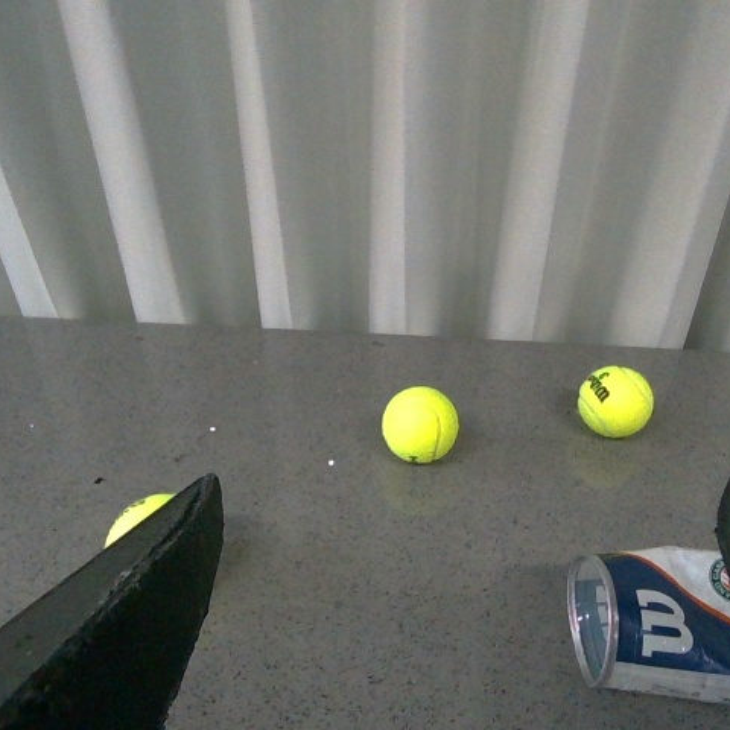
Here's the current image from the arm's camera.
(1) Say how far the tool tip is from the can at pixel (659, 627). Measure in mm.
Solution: 297 mm.
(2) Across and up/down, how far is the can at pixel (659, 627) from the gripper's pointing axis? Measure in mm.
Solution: 132 mm to the right, 224 mm down.
